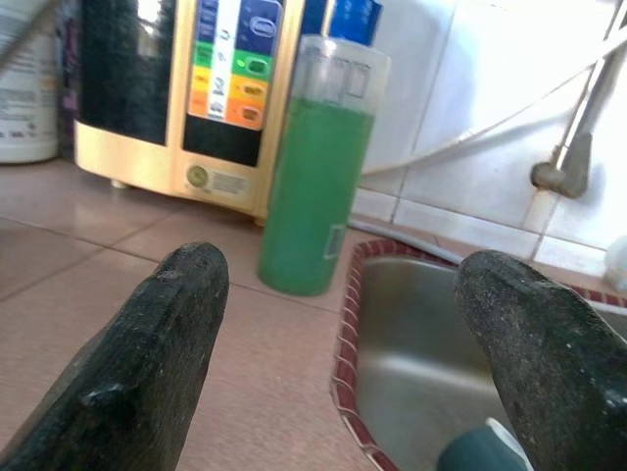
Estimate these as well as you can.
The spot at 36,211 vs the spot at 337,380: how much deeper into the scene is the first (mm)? 106 mm
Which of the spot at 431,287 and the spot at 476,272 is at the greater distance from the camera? The spot at 431,287
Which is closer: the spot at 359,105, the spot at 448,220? The spot at 359,105
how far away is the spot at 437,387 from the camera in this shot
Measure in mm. 471 mm
